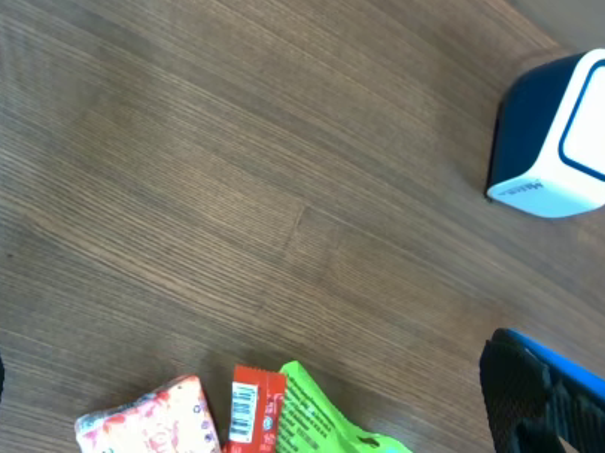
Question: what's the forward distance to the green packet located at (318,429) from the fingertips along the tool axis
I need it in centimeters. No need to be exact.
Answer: That'd be 14 centimeters.

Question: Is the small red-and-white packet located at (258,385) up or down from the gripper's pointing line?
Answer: Move the gripper down.

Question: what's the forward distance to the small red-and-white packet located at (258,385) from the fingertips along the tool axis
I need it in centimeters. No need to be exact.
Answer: That'd be 15 centimeters.

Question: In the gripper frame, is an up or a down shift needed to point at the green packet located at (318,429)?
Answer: It's down.

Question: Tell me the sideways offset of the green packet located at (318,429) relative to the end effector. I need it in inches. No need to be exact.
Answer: 2 inches right, approximately.

